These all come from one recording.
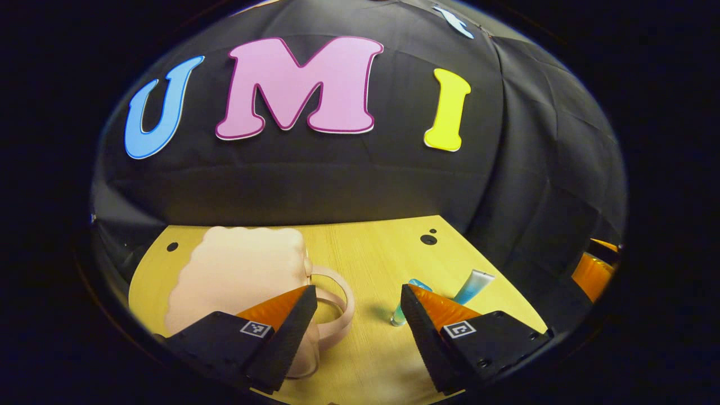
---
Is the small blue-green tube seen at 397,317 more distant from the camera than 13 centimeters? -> yep
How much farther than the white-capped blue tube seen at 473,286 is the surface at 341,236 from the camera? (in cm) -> 26.9 centimeters
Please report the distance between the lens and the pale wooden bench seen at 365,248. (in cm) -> 49.2 centimeters
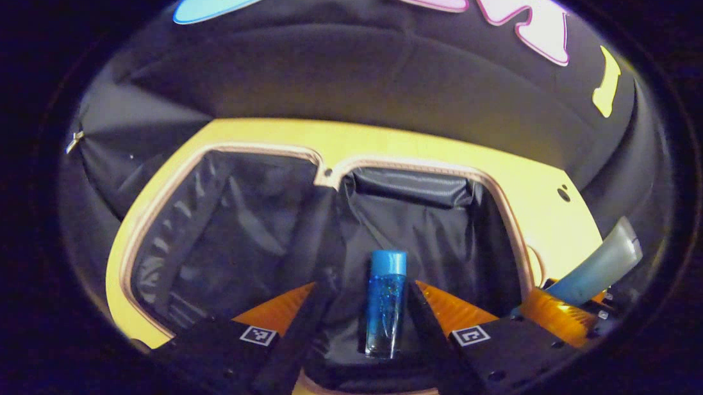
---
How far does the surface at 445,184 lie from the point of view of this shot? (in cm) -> 25.9 centimeters
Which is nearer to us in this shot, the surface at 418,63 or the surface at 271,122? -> the surface at 418,63
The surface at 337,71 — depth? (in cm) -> 28.4 centimeters
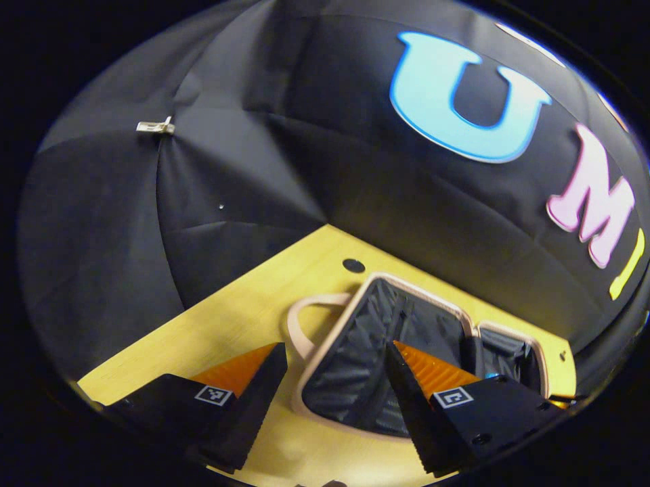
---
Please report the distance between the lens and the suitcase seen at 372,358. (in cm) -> 23.9 centimeters
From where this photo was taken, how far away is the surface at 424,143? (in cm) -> 33.3 centimeters
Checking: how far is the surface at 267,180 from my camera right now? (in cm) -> 51.9 centimeters
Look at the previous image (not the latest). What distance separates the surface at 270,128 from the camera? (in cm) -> 41.1 centimeters
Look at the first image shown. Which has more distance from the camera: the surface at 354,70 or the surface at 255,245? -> the surface at 354,70
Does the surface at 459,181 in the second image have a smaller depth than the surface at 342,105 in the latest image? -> yep
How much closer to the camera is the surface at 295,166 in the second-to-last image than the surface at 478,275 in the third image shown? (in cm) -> 15.9 centimeters
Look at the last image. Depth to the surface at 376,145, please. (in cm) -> 38.6 centimeters
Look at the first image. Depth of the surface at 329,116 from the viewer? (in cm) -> 34.0 centimeters
